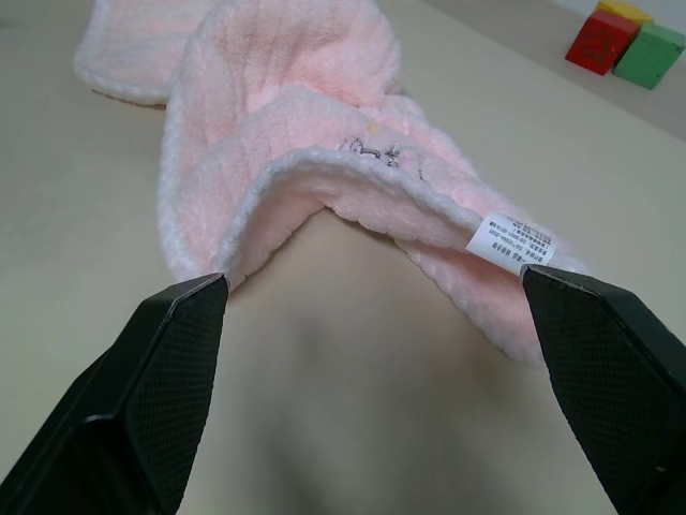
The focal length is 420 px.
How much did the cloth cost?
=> Can't tell from the photo.
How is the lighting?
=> Fairly dim, with soft shadows.
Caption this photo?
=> A robot gripper's two black fingers reach toward a fluffy pink cloth on a pale surface, with colored blocks in the corner.
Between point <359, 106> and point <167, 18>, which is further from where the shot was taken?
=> point <167, 18>
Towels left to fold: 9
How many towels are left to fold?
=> 9 towels.
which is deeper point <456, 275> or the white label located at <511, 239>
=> point <456, 275>
